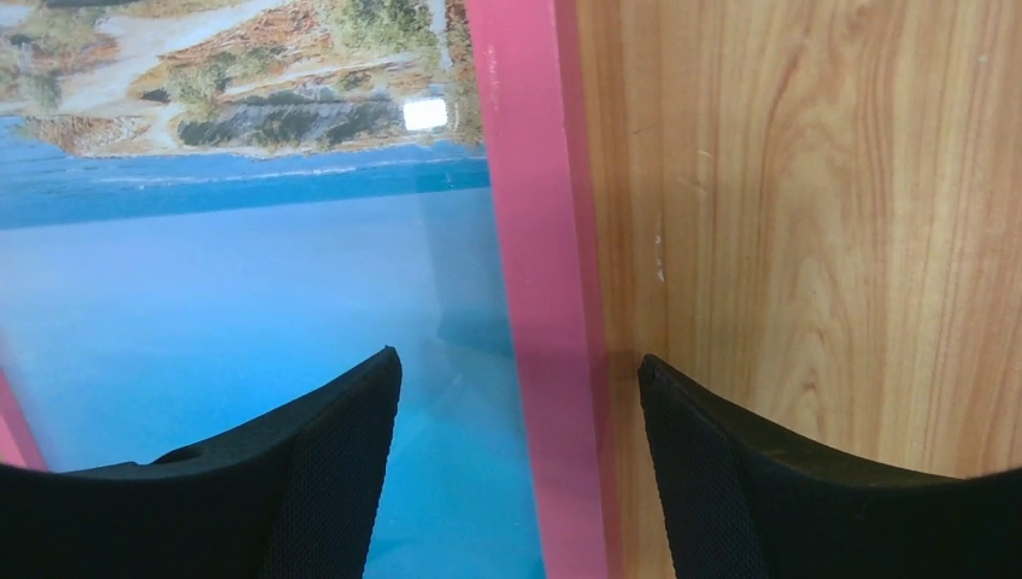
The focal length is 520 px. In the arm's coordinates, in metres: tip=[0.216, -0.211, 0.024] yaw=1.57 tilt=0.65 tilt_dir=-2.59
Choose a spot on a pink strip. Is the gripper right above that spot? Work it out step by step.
Pink strip: pixel (523, 29)
Where the gripper would land: (517, 359)
Offset right in the image ≈ 0.002 m
Offset up in the image ≈ 0.085 m
Image right, in the arm's axes = (cos(yaw), sin(yaw)) = (cos(1.57), sin(1.57)) = (0.001, 1.000)
Image up, in the arm's axes = (-sin(yaw), cos(yaw)) = (-1.000, 0.001)
Move = offset right · image right + offset up · image up = 0.002 · (0.001, 1.000) + 0.085 · (-1.000, 0.001) = (-0.085, 0.002) m
New position = tip + move = (0.216, -0.211) + (-0.085, 0.002) = (0.131, -0.209) m
Length of the move = √((-0.085)² + 0.002²) = 0.085 m
Lined up (within 0.02 m)? 0.085 ≥ 0.02, so no
